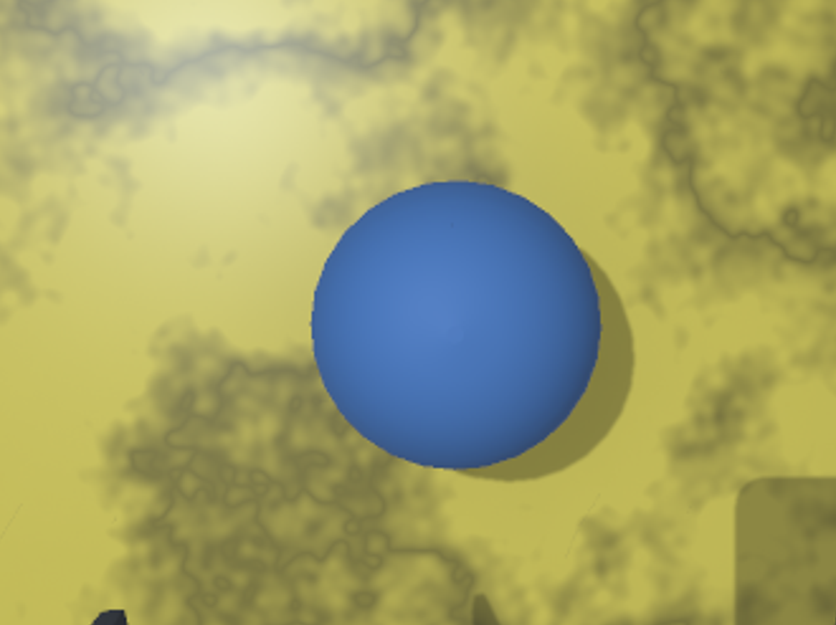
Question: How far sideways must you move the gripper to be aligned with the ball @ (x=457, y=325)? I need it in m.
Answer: left: 0.005 m

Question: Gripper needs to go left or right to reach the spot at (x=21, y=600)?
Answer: left

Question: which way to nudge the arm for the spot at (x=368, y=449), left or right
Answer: left

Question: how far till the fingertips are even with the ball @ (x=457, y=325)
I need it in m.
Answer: 0.089 m

